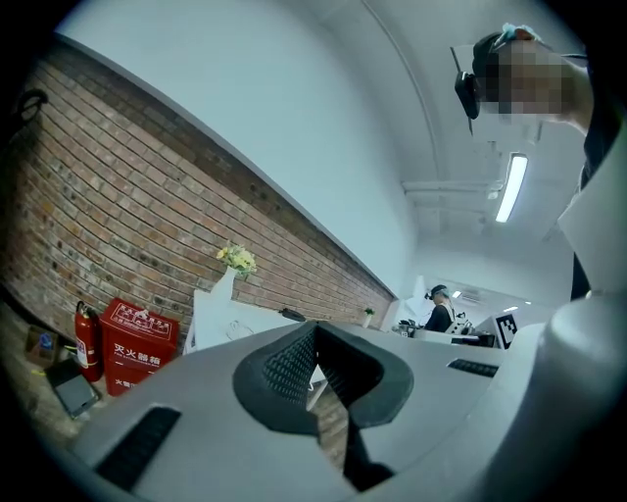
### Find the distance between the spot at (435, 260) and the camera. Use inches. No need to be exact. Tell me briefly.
Relative to the camera, the spot at (435, 260) sits at a depth of 104 in.

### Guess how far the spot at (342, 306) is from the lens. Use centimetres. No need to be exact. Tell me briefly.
The estimated depth of the spot at (342, 306) from the camera is 155 cm.

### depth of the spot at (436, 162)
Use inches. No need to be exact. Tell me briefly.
The spot at (436, 162) has a depth from the camera of 58 in.

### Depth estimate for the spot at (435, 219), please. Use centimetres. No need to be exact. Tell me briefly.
The spot at (435, 219) lies at roughly 246 cm from the camera.

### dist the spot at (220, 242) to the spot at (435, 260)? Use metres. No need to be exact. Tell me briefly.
distance from the spot at (220, 242) to the spot at (435, 260) is roughly 3.65 m

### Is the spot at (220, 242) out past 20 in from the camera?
Yes.

